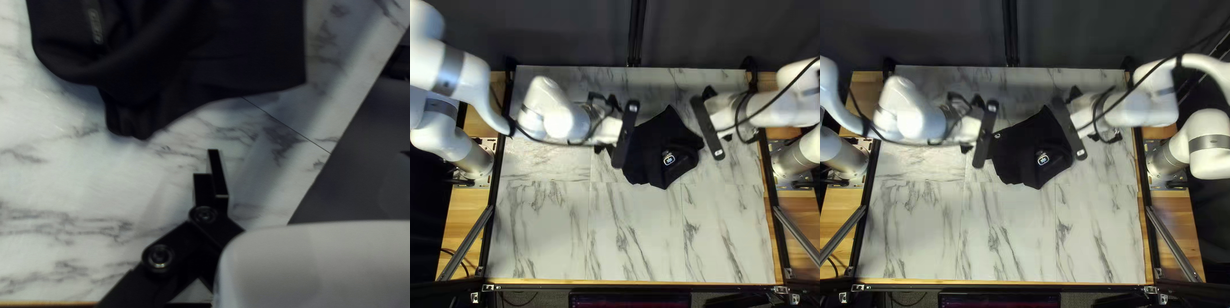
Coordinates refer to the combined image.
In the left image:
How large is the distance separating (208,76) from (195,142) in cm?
9.1

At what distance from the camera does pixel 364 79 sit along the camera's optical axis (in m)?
0.436

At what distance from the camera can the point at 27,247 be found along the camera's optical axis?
261 mm

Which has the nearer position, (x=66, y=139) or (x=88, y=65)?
(x=88, y=65)

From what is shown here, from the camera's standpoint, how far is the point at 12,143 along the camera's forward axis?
0.221m

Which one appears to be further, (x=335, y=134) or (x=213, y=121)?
(x=335, y=134)

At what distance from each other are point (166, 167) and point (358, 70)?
29.3 cm

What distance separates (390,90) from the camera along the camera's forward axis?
44.6 cm

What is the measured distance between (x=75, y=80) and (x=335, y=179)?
0.409 metres

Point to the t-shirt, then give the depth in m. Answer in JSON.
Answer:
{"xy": [170, 62], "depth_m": 0.214}

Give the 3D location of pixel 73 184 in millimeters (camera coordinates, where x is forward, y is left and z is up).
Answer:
(262, 119, -27)

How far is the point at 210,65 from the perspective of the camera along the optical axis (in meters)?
0.241

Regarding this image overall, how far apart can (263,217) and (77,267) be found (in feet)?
0.842

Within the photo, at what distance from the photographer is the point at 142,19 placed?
21.3 centimetres

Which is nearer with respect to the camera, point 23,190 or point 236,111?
point 23,190

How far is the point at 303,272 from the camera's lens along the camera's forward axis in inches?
2.74

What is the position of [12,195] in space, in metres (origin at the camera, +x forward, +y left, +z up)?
(0.237, 0.161, -0.034)

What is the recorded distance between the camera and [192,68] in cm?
23.9
